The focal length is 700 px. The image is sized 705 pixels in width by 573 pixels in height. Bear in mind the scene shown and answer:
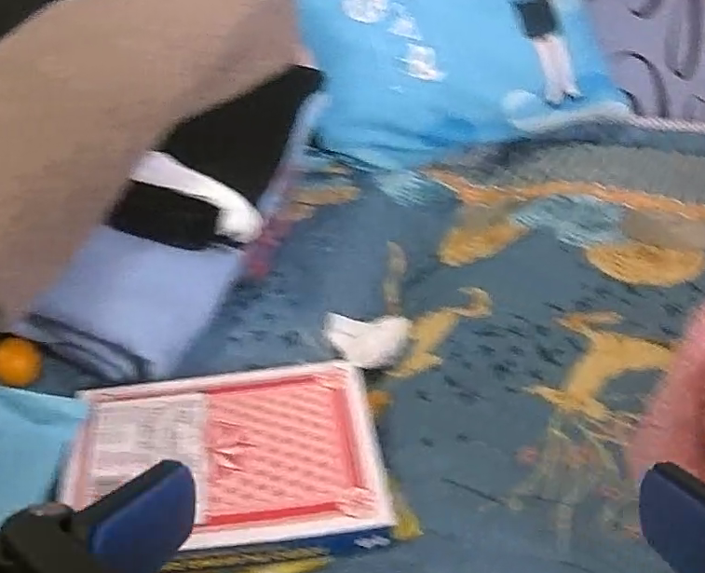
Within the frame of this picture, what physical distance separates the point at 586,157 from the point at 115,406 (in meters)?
0.50

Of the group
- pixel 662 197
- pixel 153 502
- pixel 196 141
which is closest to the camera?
pixel 153 502

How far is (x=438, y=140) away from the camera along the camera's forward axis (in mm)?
645

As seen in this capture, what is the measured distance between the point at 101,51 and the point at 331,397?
0.859 feet

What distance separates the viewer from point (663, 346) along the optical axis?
0.42 meters

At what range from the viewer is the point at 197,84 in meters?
0.45

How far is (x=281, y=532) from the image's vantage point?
1.046 feet

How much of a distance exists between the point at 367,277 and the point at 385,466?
201mm

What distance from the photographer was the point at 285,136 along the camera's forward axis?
519 millimetres

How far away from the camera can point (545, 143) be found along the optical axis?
2.301ft

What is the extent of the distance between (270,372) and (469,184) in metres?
0.34

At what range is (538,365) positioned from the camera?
1.377 feet

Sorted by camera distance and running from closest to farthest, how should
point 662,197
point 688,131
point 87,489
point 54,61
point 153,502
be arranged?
point 153,502, point 87,489, point 54,61, point 662,197, point 688,131

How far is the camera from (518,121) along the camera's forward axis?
0.65 meters

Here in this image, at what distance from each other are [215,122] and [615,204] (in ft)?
1.12

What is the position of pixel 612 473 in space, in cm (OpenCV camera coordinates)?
(13.8, 10.0, 34.3)

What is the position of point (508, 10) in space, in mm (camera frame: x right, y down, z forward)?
(141, -260, 603)

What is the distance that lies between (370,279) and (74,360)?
237 mm

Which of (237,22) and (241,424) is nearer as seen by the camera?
(241,424)

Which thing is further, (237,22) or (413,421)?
(237,22)

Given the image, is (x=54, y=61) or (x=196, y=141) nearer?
(x=54, y=61)

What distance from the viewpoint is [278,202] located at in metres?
0.54

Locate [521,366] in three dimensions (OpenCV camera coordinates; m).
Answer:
(0.105, 0.050, 0.423)
